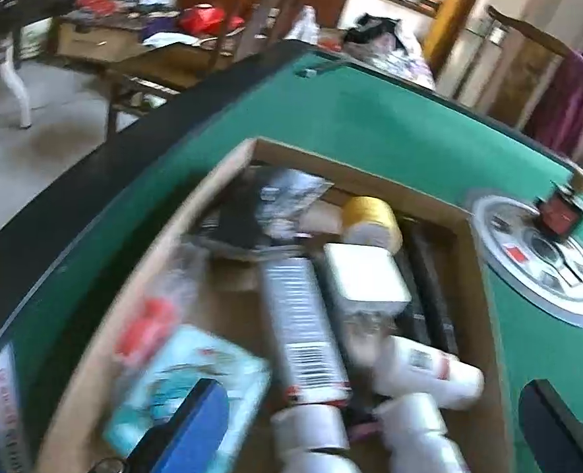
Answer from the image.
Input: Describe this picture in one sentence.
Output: An open cardboard box holding an assortment of small items and packages sits on a green table with a dark edge, seen from above with a blurry background.
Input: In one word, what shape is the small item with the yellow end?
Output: Cylindrical
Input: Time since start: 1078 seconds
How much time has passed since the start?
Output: 1078 seconds have passed since the start.
Input: Of the green table at (429, 138) and the spot at (515, 66), which one is farther from the camera?
Output: The spot at (515, 66)
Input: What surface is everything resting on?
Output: A green table top
